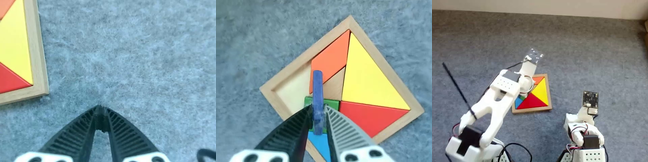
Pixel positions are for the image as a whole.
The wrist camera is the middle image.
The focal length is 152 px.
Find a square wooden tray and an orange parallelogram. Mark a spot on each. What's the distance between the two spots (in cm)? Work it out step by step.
Square wooden tray: at (285, 76), depth ≈ 16.0 cm
Orange parallelogram: at (331, 57), depth ≈ 15.4 cm
Gap across the image ≈ 5.1 cm
Depth gap = 16.0 - 15.4 = 0.6 cm
Straight-line distance = sqrt(gap across the image^2 + depth gap^2) = sqrt(5.1^2 + 0.6^2) = 5.1 cm
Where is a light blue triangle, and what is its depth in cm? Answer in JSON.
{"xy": [319, 142], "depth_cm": 16.2}
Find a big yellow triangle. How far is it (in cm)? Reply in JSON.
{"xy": [364, 81], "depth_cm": 15.2}
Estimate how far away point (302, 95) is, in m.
0.165
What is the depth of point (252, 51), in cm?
16.9
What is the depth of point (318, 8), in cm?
15.9
